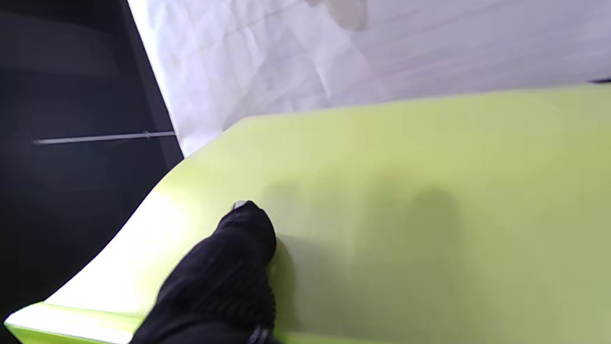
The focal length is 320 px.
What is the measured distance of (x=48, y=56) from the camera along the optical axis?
1.971 metres

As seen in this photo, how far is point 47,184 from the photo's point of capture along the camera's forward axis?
1845 mm

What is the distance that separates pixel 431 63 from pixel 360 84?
0.115m

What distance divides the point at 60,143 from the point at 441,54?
226.4 cm

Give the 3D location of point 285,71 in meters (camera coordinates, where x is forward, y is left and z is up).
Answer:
(0.600, 0.038, 0.185)

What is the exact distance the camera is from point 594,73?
1.520ft

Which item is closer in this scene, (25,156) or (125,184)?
(25,156)

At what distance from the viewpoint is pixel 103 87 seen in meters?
2.249

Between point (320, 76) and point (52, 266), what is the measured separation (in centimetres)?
211.0

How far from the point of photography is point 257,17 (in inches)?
23.24

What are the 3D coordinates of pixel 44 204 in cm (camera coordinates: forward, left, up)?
(181.7, 155.9, -19.0)

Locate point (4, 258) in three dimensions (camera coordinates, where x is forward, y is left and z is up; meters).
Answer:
(1.605, 1.617, -0.461)

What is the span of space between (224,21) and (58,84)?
6.538ft

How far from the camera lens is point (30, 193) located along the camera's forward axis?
69.30 inches

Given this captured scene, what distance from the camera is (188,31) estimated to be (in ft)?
2.236

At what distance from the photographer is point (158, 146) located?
8.384 feet

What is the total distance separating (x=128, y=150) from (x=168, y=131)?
33.5 cm

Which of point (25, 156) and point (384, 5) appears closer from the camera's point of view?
point (384, 5)

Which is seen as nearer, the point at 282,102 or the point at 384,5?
the point at 384,5

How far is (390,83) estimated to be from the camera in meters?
0.545

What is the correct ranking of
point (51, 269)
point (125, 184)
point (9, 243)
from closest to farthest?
point (9, 243)
point (51, 269)
point (125, 184)

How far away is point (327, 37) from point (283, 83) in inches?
4.55

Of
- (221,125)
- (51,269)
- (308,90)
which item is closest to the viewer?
(308,90)
